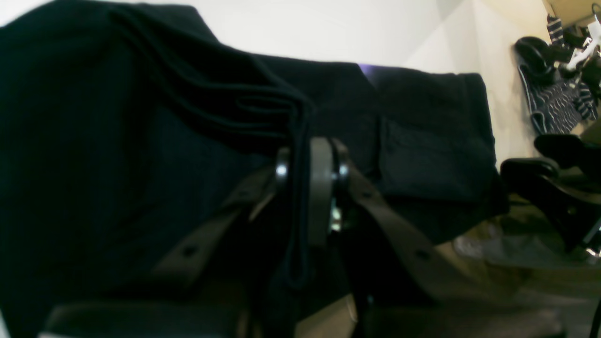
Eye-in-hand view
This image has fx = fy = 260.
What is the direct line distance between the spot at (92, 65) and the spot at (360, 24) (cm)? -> 26
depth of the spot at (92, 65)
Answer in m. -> 0.13
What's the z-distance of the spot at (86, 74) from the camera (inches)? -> 5
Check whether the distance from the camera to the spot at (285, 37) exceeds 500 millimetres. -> No.
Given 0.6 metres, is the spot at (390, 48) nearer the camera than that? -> Yes.
